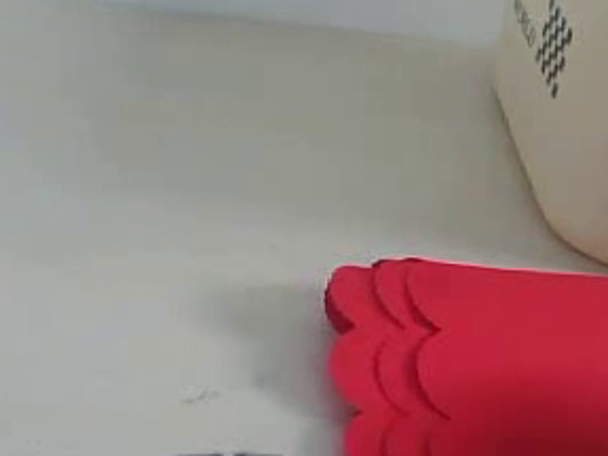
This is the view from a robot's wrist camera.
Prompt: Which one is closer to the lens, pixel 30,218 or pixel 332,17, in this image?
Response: pixel 30,218

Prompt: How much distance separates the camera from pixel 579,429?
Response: 0.380 metres

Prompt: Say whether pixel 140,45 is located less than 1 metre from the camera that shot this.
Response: yes

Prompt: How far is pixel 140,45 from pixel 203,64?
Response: 0.043 metres

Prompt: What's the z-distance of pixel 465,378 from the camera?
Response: 0.389 metres

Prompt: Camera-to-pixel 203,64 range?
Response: 0.609 metres

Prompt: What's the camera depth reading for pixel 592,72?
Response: 0.461 metres

